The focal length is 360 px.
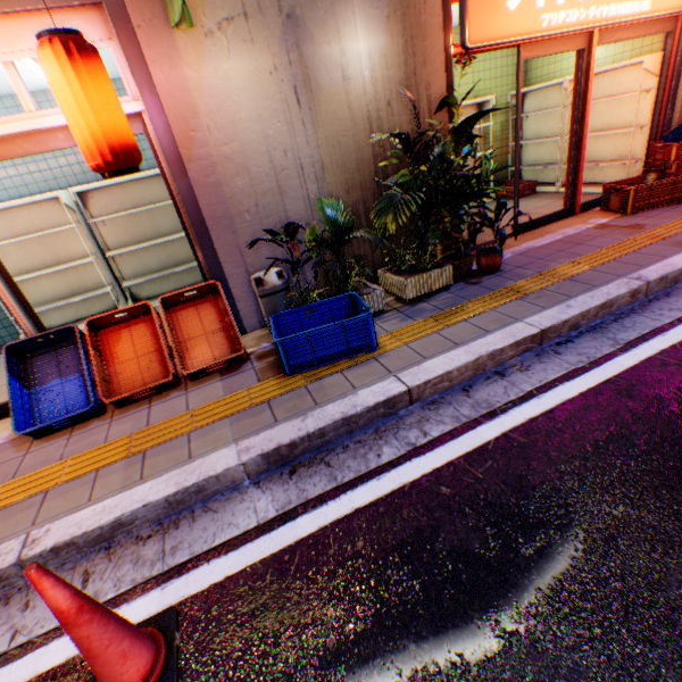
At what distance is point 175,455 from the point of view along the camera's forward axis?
275 cm

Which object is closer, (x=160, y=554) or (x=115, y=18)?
(x=160, y=554)

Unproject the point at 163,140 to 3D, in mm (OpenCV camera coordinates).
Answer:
(-1682, -1896, 3483)

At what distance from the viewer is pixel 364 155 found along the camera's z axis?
4.25 metres

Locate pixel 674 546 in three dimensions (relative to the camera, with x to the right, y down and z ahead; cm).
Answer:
(161, 99, 172)

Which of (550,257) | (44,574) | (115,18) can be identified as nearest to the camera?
(44,574)

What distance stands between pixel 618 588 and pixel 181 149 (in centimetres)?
453

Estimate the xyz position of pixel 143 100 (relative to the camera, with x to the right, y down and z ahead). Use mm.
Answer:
(-1777, -2166, 3326)

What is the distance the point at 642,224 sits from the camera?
501 centimetres

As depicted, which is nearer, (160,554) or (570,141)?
(160,554)

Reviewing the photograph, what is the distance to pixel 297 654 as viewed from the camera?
5.44ft

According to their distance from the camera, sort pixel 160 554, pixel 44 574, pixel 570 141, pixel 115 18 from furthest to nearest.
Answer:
pixel 570 141, pixel 115 18, pixel 160 554, pixel 44 574

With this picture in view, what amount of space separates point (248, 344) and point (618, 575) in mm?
3625

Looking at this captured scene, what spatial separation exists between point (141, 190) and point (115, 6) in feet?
10.7

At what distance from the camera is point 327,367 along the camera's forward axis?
3.38 m

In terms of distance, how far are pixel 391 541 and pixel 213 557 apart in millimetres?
1078

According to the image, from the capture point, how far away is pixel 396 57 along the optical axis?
13.1ft

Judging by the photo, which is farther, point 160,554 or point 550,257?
point 550,257

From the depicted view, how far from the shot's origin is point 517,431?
2543 millimetres

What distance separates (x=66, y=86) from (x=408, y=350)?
3.44 metres

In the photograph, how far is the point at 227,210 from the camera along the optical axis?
3916mm

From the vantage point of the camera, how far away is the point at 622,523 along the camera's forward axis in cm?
186

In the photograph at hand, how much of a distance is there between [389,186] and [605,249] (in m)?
2.79
